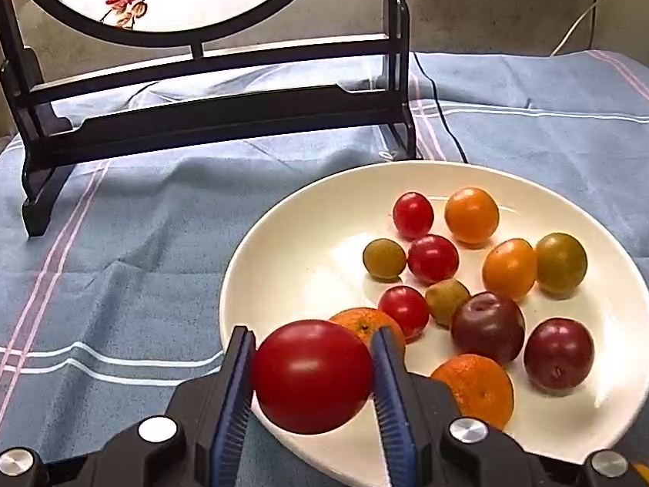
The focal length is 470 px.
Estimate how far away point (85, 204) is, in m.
0.393
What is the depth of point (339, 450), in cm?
19.7
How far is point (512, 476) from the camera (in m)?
0.064
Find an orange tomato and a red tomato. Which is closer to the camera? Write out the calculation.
Orange tomato: at (473, 216), depth ≈ 30.4 cm
Red tomato: at (310, 373), depth ≈ 10.3 cm
Compare the depths: 10.3 < 30.4
Answer: red tomato
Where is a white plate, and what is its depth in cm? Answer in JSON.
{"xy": [298, 265], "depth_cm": 30.4}
